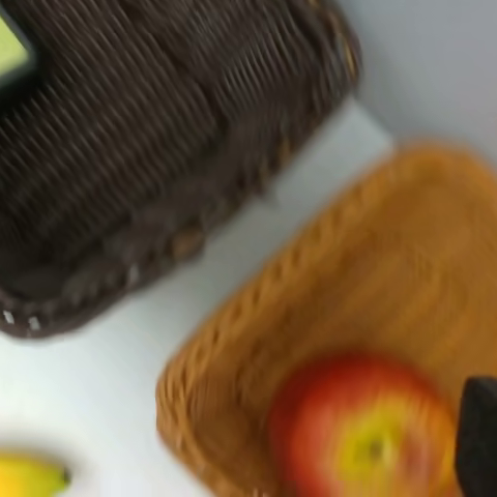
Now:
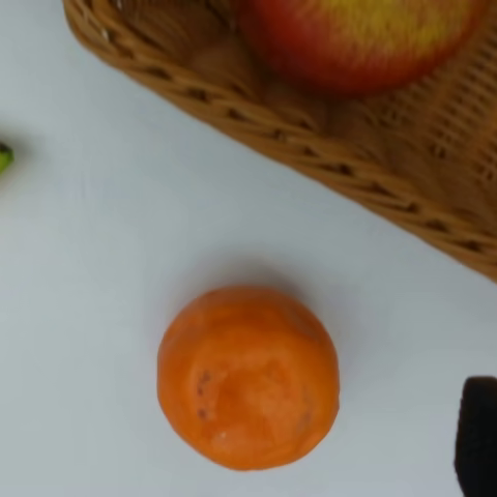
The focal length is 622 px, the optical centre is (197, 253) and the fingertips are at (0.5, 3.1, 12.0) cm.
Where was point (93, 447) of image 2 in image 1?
out of view
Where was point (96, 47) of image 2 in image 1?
[171, 446]
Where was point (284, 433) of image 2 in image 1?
out of view
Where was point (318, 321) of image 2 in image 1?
out of view
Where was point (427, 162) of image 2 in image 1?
out of view
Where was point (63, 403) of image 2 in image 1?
out of view
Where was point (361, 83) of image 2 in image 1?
out of view
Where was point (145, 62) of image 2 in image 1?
[201, 465]
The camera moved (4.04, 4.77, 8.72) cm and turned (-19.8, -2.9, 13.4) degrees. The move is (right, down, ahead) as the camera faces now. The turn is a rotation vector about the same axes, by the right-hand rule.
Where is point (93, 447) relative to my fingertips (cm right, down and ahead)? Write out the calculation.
Same point in image 1: out of view, so can't triangulate
Depth ≈ 28.1 cm
Right of the camera = (x - centre x) · depth / focal length = (93 - 197) · 28.1 / 622 = -4.7 cm
Down from the camera = (y - centre y) · depth / focal length = (447 - 253) · 28.1 / 622 = 8.8 cm
Offset = (right, down, depth) - fingertips = (-4.7, 8.8, 28.1) - (0.5, 3.1, 12.0) = (-5.2, 5.7, 16.1) cm
Would the fingertips close on that exact spot? no
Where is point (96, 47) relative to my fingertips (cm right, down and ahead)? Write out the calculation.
Same point in image 1: (171, 446)
Lens distortion: small
Without the rotation = (171, 446) rotated by (19.8, 2.9, -13.4) degrees = (222, 224)
Shift in y = 224 - 47 = 177 px
Pixels from centre = 224 - 253 = -29 px
Depth = (focal length · move down - pixels from centre · move ahead) / shift = (622 · 4.77 - (-29) · 8.72) / 177 = (2966.94 - (-252.88)) / 177 = 3219.82 / 177 = 18.2 cm
Right of the camera = (x - centre x) · depth / focal length = (96 - 197) · 18.2 / 622 = -3.0 cm
Down from the camera = (y - centre y) · depth / focal length = (47 - 253) · 18.2 / 622 = -6.0 cm
Offset = (right, down, depth) - fingertips = (-3.0, -6.0, 18.2) - (0.5, 3.1, 12.0) = (-3.5, -9.1, 6.2) cm
Would the fingertips close on that exact spot? no
